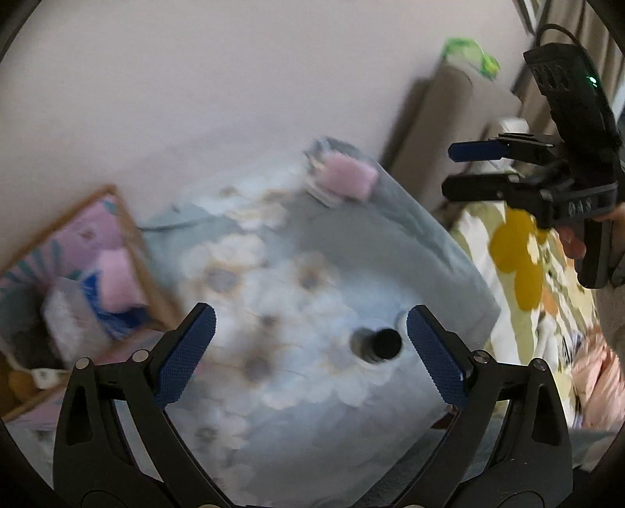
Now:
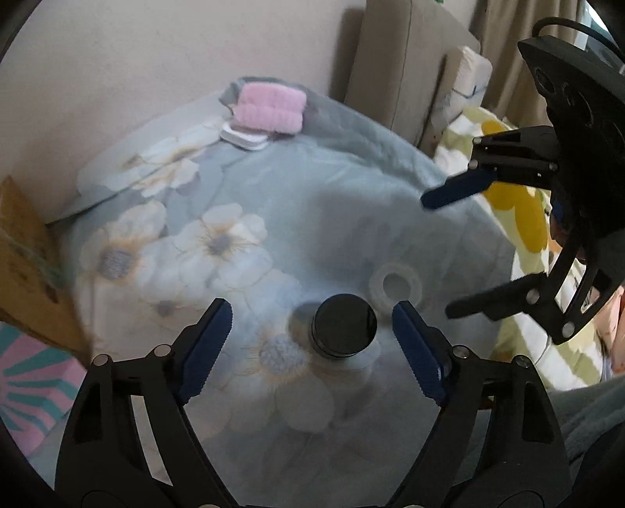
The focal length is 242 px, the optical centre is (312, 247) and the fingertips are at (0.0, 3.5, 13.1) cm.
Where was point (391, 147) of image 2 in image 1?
[430, 229]
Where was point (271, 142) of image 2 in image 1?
[344, 203]
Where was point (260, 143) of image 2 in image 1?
[337, 203]
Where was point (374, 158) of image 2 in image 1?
[416, 232]
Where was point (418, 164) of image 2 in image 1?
[445, 244]
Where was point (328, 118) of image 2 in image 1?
[389, 194]
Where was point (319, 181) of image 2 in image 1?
[378, 244]
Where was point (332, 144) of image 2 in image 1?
[388, 214]
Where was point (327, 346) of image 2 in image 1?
[373, 355]
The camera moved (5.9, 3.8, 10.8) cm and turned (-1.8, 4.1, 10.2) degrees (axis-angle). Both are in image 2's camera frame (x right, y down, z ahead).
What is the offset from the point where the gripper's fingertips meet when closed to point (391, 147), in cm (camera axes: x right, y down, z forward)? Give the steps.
In image 1: (430, 229)
Lens distortion: significant, but it mostly cancels in the depth
With the camera's turn undone = (430, 229) rotated by (1.8, -4.1, -10.2) degrees = (404, 203)
Disparity in y = 203 - 147 = 56 px
Pixels from centre = 203 - 247 = -44 px
Depth = (focal length * move down - pixels from centre * move ahead) / disparity = (242 * 3.8 - (-44) * 10.8) / 56 = (919.6 - (-475.2)) / 56 = 1394.8 / 56 = 24.9 cm
Right of the camera: about 9.1 cm
Down from the camera: about -11.4 cm
From the fingertips = (right, down, depth) - fingertips = (9.1, -11.4, 24.9) - (0.0, 3.5, 13.1) = (9.1, -14.9, 11.8) cm
If I closed now, would that point be between the fingertips? no
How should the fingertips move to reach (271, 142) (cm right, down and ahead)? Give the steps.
In image 1: (344, 203)
Lens distortion: too large to triangulate
Estimated depth: about 26.7 cm
Right of the camera: about -4.8 cm
Down from the camera: about -12.5 cm
From the fingertips = (right, down, depth) - fingertips = (-4.8, -12.5, 26.7) - (0.0, 3.5, 13.1) = (-4.8, -16.0, 13.6) cm
If I closed now, would that point be between the fingertips? no
